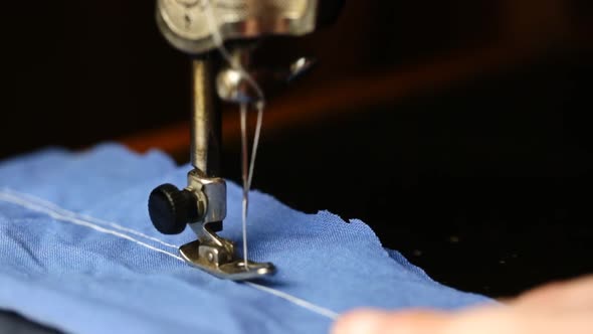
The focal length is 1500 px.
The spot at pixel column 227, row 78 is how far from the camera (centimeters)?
About 27.4 cm.
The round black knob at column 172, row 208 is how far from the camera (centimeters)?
About 28.7 cm.
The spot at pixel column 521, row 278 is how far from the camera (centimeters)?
About 30.1 cm.
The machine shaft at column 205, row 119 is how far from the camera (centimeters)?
About 29.2 cm.
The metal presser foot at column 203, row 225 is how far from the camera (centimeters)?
About 29.5 cm.
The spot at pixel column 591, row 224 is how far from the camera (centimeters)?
About 33.3 cm.
